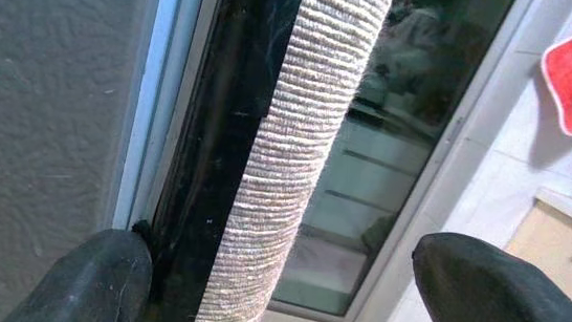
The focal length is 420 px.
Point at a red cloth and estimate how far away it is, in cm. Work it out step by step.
Position in the image: (563, 60)
Opposite edges: (562, 43), (562, 129)
Size in the image = 129 - 43 = 86 px
Real size ≈ 19.6 cm
Distance from the camera = focal length · real size / size in the image = 420 · 19.6 / 86 = 95.7 cm
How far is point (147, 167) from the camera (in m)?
0.088
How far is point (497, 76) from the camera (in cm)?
108.3
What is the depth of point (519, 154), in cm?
109.9
